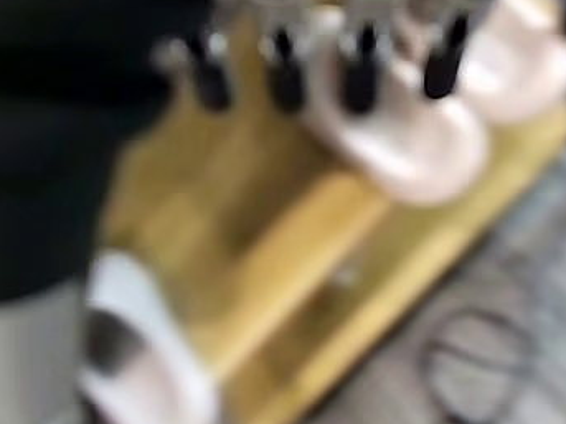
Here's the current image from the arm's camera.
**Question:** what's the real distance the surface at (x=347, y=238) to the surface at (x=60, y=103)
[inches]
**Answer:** 16.0

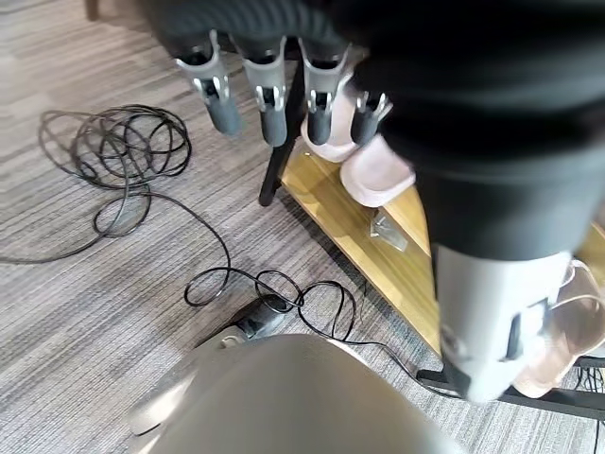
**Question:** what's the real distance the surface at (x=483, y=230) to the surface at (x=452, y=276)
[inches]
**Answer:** 0.6

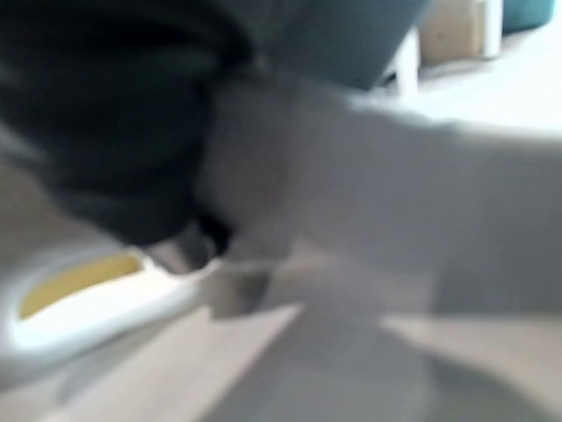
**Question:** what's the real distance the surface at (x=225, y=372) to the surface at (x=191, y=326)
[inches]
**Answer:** 1.0

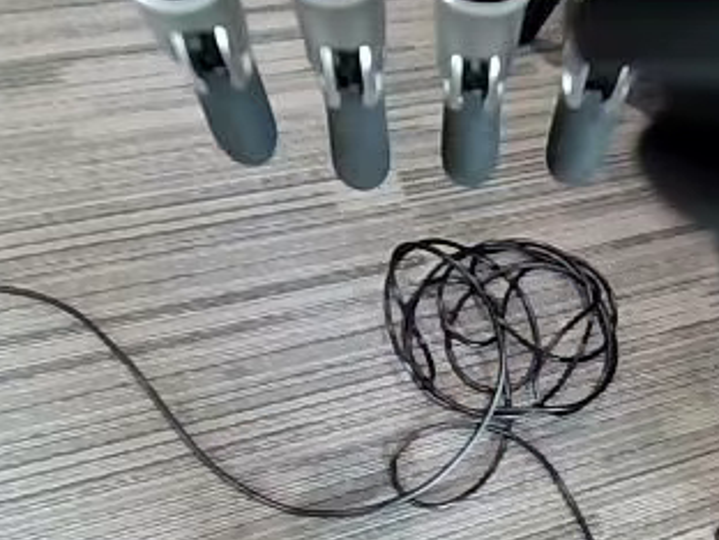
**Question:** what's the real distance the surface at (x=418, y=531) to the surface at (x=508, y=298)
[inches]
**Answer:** 10.0

